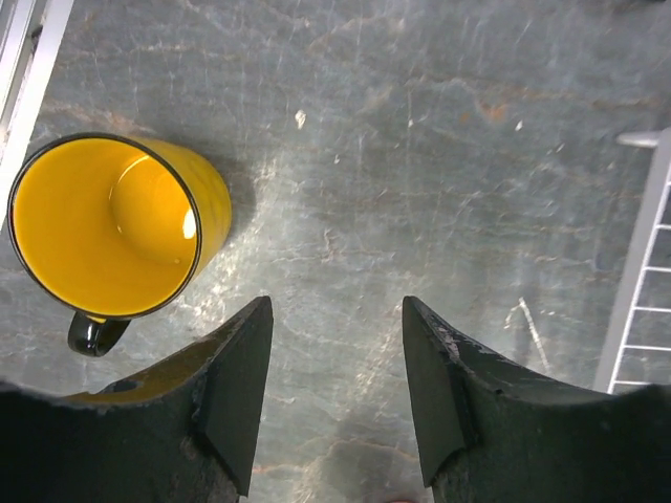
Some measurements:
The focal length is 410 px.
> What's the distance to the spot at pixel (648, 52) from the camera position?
About 262 mm
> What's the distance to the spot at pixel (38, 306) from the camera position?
About 281 mm
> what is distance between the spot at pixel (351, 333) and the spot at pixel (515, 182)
About 155 mm
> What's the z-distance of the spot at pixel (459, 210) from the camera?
About 280 mm
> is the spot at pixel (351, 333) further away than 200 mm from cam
Yes
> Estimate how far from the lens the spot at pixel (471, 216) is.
About 281 mm
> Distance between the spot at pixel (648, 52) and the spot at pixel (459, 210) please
About 156 mm
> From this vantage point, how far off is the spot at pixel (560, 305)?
About 300 mm
